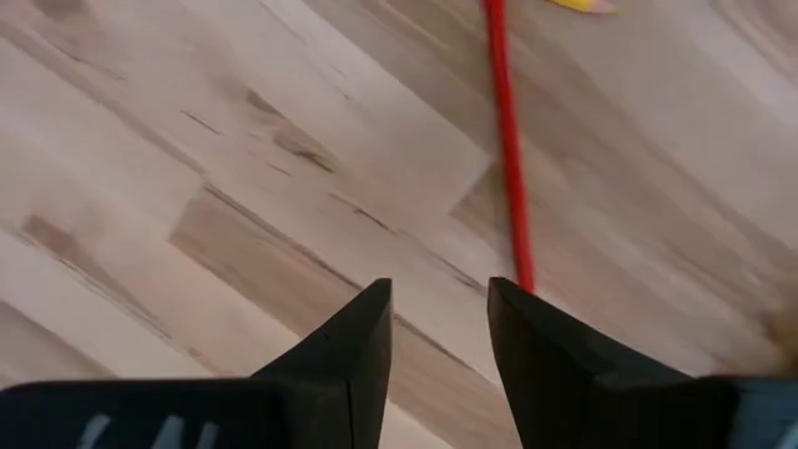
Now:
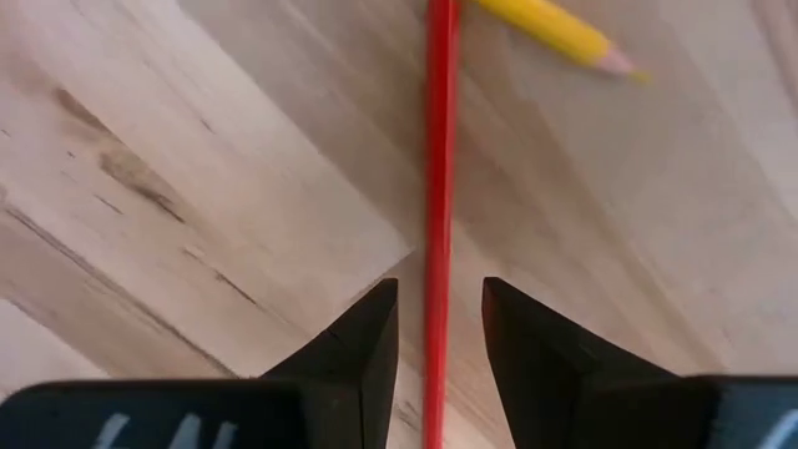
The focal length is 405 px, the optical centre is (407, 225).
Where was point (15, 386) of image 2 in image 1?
[197, 340]
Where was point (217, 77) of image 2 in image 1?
[355, 66]
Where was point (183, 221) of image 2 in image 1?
[332, 171]
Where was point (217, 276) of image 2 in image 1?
[355, 210]
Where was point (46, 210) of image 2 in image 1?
[234, 183]
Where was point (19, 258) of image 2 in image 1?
[210, 226]
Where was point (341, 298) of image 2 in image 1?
[447, 209]
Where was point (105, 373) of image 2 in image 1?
[267, 314]
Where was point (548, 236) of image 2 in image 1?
[585, 131]
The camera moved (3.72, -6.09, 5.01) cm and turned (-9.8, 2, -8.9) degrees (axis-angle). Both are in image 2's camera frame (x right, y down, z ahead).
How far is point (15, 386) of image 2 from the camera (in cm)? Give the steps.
Same point in image 1: (197, 340)
Lens distortion: small
Corrected for the turn = (197, 340) rotated by (9.8, -2, 8.9) degrees = (175, 235)
Shift in x = 175 - 15 = 160 px
Pixels from centre = 175 - 407 = -232 px
Depth = (focal length · move right - pixels from centre · move ahead) / shift = (405 · 3.72 - (-232) · 5.01) / 160 = (1506.6 - (-1162.32)) / 160 = 2668.92 / 160 = 16.7 cm
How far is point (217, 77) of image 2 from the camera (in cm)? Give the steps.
Same point in image 1: (355, 66)
Lens distortion: small
Corrected for the turn = (355, 66) rotated by (9.8, -2, 8.9) degrees = (369, -29)
Shift in x = 369 - 217 = 152 px
Pixels from centre = 369 - 407 = -38 px
Depth = (focal length · move right - pixels from centre · move ahead) / shift = (405 · 3.72 - (-38) · 5.01) / 152 = (1506.6 - (-190.38)) / 152 = 1696.98 / 152 = 11.2 cm
